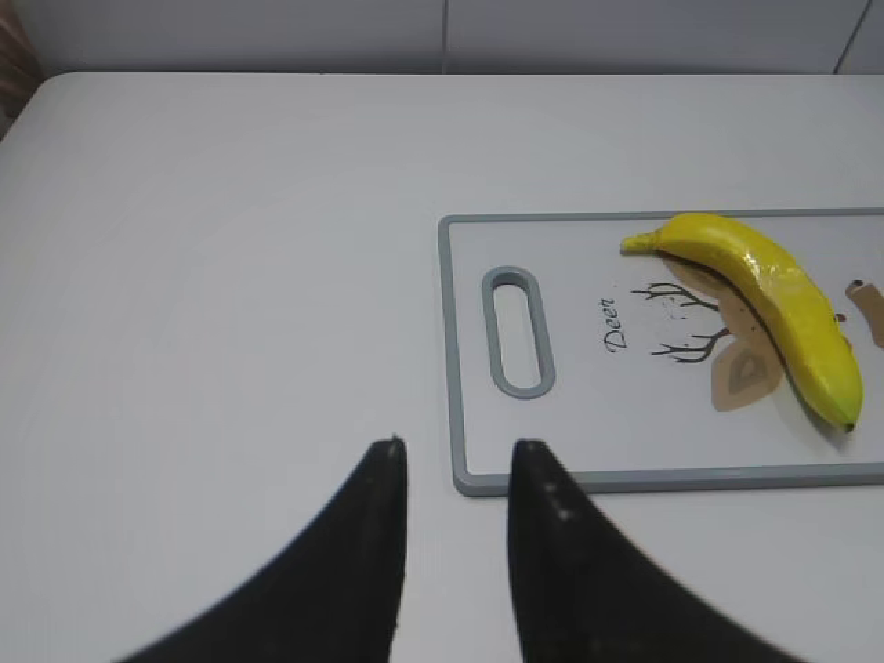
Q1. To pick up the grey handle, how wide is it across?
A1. 41 millimetres

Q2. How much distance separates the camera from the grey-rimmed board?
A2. 409 millimetres

